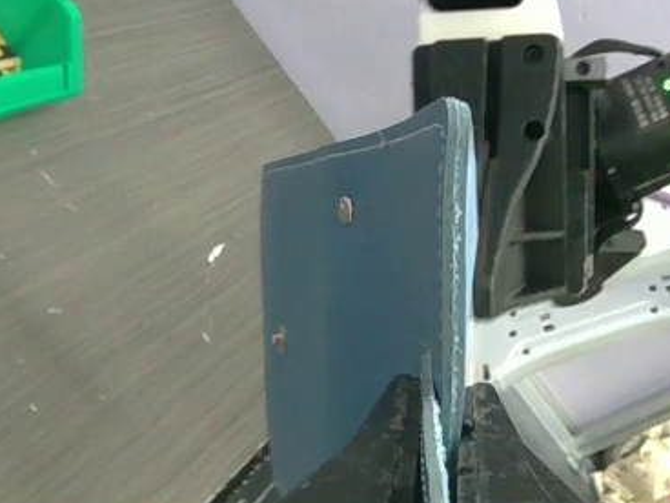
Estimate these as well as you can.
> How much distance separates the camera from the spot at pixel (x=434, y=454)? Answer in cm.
10.1
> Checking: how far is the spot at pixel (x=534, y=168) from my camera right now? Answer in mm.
299
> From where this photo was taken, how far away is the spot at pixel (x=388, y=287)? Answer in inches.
5.9
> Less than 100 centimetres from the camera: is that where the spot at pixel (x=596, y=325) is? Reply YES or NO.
YES.
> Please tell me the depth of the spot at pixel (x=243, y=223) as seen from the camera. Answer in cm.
76.8
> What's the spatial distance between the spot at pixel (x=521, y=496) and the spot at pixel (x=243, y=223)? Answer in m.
0.693
